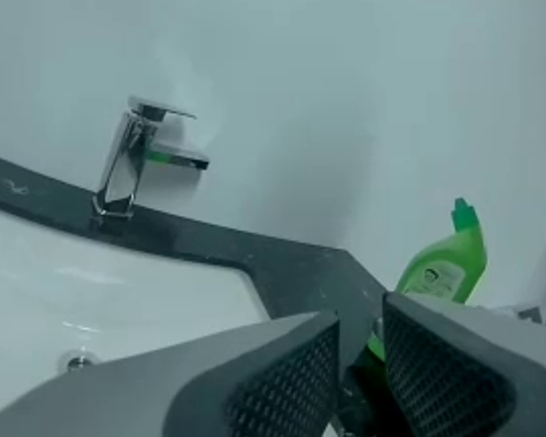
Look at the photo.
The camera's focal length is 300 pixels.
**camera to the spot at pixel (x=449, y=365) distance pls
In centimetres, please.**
7.3

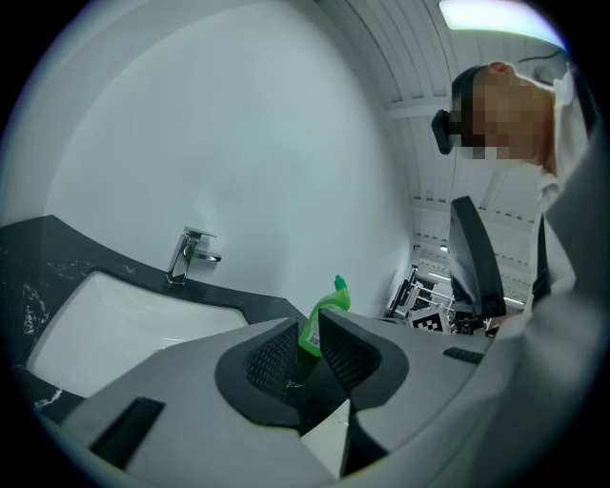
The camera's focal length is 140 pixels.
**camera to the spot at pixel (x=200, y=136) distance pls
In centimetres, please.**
33.2

